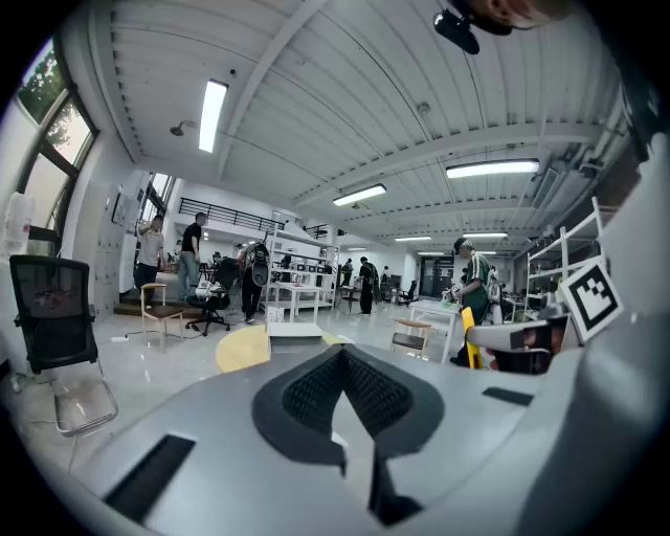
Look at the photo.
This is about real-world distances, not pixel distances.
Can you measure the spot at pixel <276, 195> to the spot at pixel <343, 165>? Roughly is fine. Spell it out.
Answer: Two hundred eleven centimetres.
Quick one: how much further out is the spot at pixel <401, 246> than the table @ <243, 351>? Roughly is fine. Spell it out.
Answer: Four hundred fifty-two centimetres.
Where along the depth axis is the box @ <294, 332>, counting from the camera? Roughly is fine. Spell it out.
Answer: Sixty-eight centimetres.
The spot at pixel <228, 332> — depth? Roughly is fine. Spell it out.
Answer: Two hundred five centimetres.
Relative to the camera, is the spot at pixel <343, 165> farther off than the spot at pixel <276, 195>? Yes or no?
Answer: No.
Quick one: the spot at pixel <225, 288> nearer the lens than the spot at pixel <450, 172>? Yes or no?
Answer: No.
